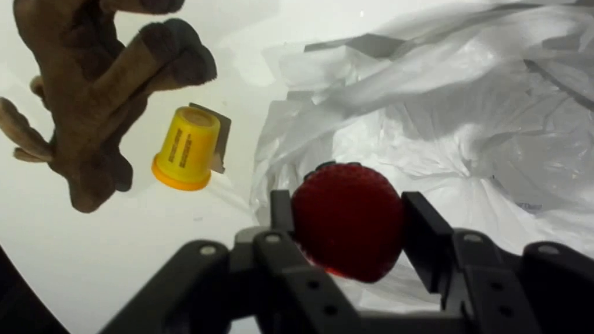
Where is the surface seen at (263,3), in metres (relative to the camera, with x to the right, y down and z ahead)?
(-0.024, -0.117, 0.301)

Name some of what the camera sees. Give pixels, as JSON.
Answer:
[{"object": "bag", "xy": [361, 89]}]

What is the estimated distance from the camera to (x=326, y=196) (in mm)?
157

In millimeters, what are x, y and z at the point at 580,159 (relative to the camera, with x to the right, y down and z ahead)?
(195, -5, 310)

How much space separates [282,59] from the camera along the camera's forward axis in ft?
1.052

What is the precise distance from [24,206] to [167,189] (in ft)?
0.640

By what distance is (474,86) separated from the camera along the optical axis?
0.298 meters

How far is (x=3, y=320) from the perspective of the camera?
1388 mm

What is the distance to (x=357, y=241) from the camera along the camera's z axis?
0.153 m

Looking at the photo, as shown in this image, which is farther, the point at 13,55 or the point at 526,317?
the point at 13,55

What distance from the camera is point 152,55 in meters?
0.294

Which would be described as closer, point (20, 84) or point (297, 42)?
point (297, 42)

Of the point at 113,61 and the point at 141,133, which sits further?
the point at 141,133

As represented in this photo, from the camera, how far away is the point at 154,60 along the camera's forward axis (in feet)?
0.970

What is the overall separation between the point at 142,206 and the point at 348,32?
272 mm

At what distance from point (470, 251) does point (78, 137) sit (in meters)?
0.308

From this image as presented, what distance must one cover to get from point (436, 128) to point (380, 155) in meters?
0.045

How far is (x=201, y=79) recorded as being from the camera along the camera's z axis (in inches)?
12.65
